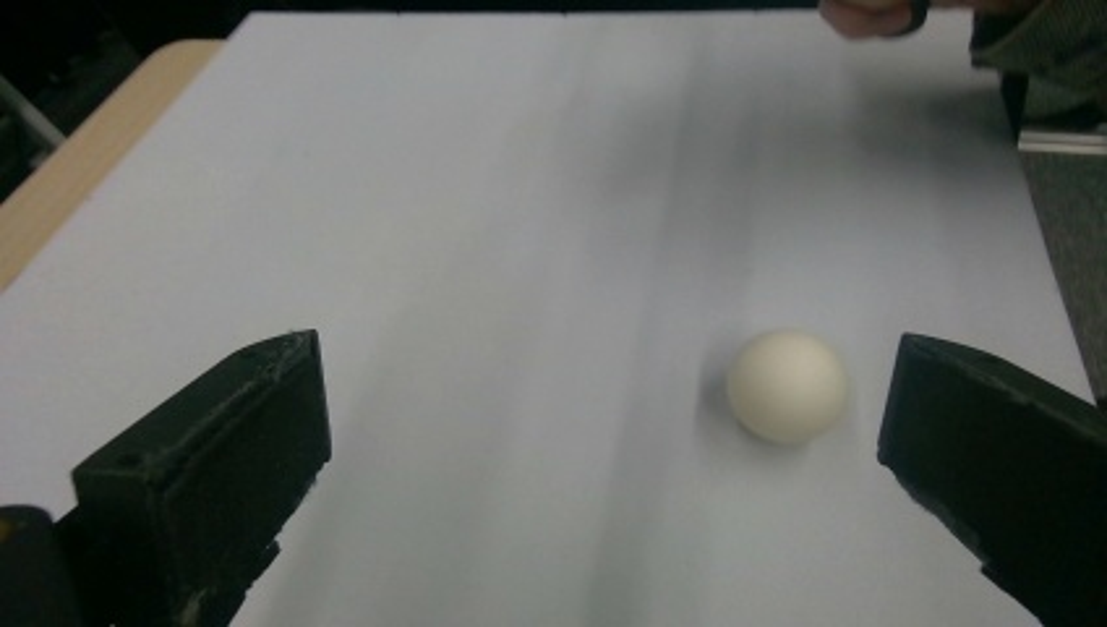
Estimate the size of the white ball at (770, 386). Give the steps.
Physical size ≈ 3.9 cm
Edges: (727, 386), (847, 386)
Size in pixels = 847 - 727 = 120 px
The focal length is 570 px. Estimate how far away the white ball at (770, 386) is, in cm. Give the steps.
Distance from the camera = focal length · physical size / size in pixels = 570 · 3.9 / 120 = 18.5 cm
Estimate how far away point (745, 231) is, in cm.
26.4
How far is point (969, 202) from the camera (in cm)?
25.9
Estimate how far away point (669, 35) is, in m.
0.358
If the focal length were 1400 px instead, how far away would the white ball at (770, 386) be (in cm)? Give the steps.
Distance from the camera = focal length · physical size / size in pixels = 1400 · 3.9 / 120 = 45.5 cm
